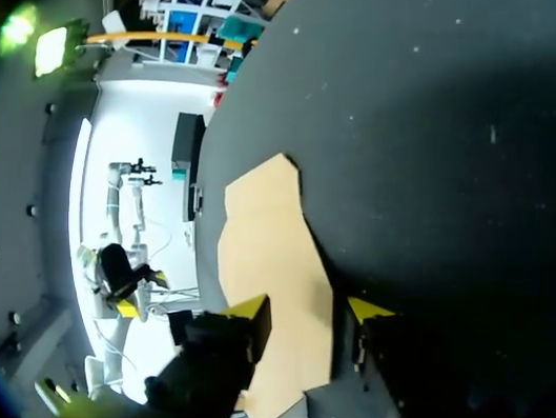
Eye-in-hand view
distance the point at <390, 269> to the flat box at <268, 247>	11.2 centimeters
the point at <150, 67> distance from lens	250.1 centimeters
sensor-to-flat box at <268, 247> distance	17.5 centimeters
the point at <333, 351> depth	10.1 centimeters
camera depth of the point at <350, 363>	8.9 centimeters
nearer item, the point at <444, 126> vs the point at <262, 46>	The point at <444, 126>
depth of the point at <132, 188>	190.3 centimeters
